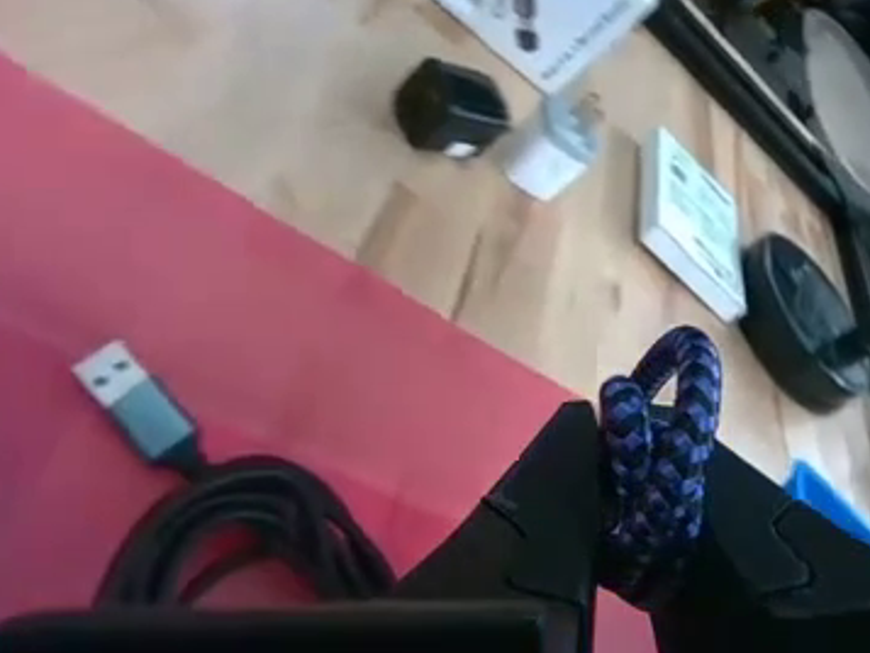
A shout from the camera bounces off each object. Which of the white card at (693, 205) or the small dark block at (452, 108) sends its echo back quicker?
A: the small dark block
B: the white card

A

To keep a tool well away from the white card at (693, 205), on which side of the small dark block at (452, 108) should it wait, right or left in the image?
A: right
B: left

B

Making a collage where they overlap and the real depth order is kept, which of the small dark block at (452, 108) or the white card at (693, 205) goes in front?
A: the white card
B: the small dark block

B

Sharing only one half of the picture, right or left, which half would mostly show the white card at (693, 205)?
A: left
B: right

B

